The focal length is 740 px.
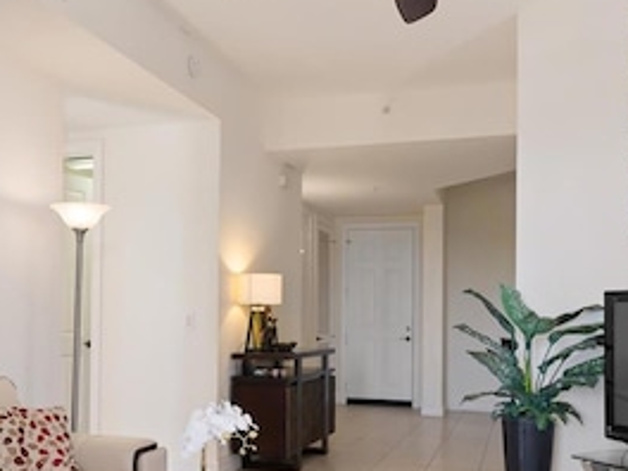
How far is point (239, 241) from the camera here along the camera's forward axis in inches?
224

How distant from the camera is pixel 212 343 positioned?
518 cm

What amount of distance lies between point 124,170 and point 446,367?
5057 mm

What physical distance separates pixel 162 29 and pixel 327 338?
5.81 metres

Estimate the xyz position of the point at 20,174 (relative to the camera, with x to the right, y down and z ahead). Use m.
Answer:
(-1.60, -0.32, 3.97)

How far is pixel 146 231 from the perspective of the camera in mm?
5478

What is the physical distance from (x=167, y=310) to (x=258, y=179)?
141 centimetres

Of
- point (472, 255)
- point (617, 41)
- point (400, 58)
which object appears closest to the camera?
point (617, 41)

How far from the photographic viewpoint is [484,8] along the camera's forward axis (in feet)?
14.4

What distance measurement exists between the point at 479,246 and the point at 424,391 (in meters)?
1.91

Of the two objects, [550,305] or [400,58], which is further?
[400,58]

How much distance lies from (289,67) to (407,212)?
455 centimetres

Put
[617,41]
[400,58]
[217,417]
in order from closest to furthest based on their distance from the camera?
[217,417], [617,41], [400,58]

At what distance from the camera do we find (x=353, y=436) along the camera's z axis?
23.2 feet

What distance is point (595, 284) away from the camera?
3837mm

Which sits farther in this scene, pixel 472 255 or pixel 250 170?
pixel 472 255

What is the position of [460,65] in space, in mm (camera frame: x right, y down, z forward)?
(983, -1139, 5352)

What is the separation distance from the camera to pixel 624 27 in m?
3.85

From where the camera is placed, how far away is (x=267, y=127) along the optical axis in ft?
20.7

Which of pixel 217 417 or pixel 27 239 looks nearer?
pixel 217 417

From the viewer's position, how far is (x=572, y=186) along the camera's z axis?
4.01m

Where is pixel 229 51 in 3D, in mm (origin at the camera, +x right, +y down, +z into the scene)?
(-583, -1215, 5128)

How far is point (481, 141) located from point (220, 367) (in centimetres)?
264
